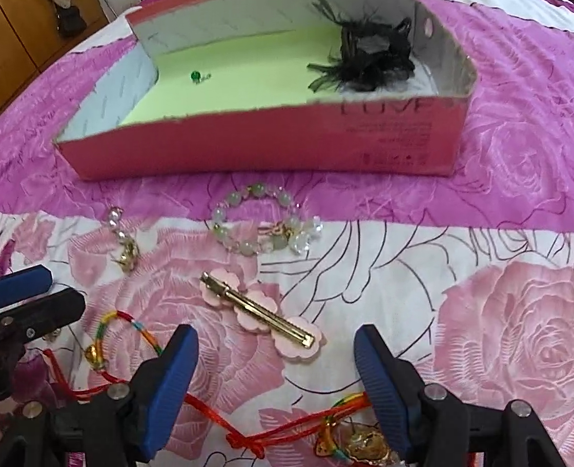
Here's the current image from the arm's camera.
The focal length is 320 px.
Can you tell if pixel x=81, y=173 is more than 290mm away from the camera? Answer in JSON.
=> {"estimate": false}
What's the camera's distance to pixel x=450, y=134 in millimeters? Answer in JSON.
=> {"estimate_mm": 134}
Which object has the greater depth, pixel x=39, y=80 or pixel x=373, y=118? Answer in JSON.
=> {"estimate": "pixel x=39, y=80"}
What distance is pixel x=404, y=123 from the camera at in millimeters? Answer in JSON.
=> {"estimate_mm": 134}
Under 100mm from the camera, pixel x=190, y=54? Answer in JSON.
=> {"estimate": false}
